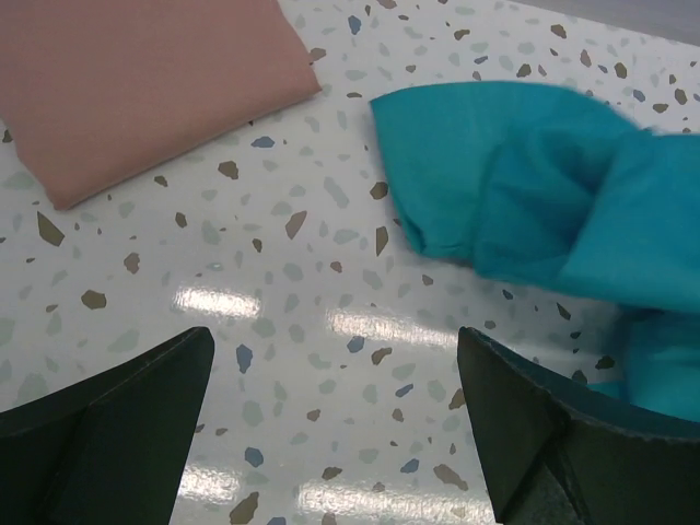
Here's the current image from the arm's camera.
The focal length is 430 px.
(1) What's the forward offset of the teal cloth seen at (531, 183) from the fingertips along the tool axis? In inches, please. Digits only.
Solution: 7.8
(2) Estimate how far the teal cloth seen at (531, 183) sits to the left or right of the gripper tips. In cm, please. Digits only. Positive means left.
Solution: -15.0
